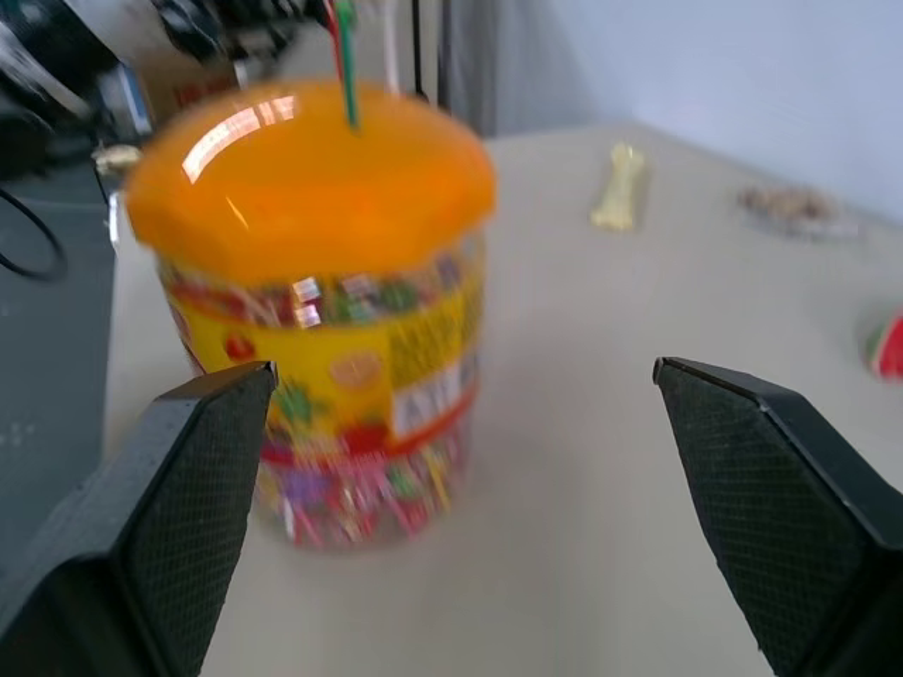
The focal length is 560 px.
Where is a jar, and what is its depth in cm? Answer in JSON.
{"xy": [322, 302], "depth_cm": 19.2}
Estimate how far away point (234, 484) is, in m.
0.083
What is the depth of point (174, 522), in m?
0.063
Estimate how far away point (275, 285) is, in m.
0.186
